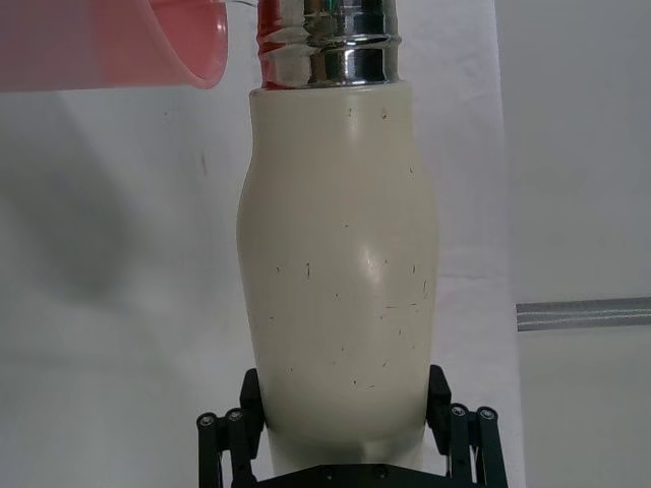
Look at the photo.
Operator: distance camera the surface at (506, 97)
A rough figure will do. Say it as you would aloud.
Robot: six hundred sixty-three millimetres
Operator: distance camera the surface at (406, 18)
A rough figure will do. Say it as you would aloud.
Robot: five hundred eight millimetres
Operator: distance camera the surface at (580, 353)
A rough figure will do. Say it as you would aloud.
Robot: seven hundred eleven millimetres
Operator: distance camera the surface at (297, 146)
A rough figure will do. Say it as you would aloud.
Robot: one hundred seven millimetres
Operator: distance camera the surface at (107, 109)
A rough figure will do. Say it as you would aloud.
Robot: two hundred eight millimetres
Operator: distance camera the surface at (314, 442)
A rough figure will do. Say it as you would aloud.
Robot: one hundred forty-two millimetres
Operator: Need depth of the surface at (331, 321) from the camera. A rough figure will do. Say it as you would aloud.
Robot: one hundred twenty-two millimetres
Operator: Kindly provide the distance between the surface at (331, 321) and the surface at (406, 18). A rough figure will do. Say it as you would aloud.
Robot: five hundred ten millimetres
